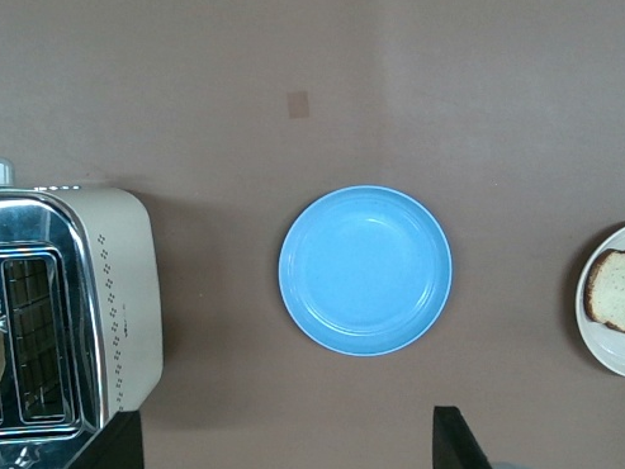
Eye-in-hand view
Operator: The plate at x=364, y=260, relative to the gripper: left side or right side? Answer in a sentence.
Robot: Aligning the TCP with the plate at x=364, y=260 requires a shift to the right.
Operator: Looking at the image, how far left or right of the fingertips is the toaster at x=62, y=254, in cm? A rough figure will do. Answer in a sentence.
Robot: Laterally, the toaster at x=62, y=254 lies away from the gripper tips by 20 centimetres left.
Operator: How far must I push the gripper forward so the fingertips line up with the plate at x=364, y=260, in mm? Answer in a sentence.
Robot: Looking down the gripper's axis, the fingertips are behind the plate at x=364, y=260 by 415 millimetres.
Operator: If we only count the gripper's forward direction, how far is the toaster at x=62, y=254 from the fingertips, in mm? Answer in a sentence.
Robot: Counting only the direction the gripper points, the toaster at x=62, y=254 is ahead of the jaw tips by 233 millimetres.
